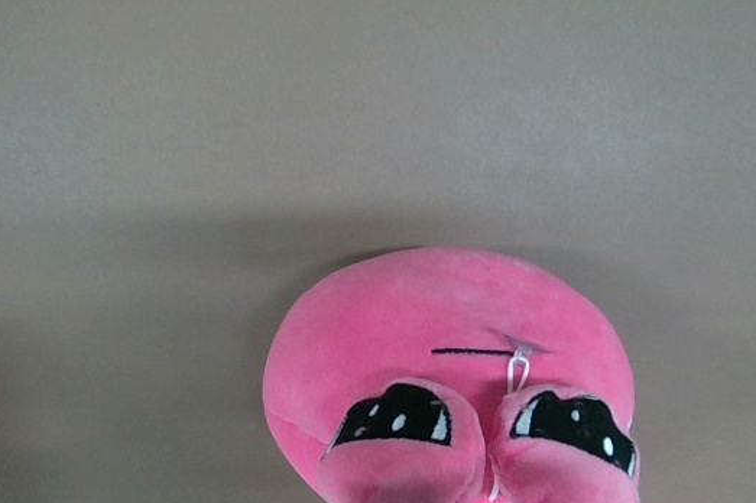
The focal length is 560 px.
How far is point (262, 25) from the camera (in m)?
0.310
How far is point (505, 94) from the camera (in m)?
0.319
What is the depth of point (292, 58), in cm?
31.5
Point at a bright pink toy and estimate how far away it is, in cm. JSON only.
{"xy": [450, 392], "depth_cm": 20.5}
